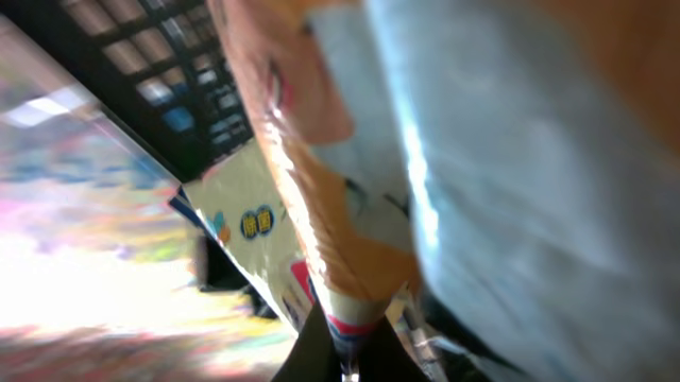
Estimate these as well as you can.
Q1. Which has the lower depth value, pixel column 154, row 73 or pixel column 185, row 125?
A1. Pixel column 154, row 73

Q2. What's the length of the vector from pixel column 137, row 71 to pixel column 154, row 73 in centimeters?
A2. 1.3 cm

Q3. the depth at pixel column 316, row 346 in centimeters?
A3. 6.3 cm

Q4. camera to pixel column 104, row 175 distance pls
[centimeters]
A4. 96.4 cm

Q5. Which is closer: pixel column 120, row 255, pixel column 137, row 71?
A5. Pixel column 137, row 71

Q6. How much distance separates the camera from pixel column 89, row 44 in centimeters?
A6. 24.4 cm

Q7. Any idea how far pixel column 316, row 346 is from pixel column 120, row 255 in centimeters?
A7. 135.8 cm

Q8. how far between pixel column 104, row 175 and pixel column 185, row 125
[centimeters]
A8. 80.5 cm

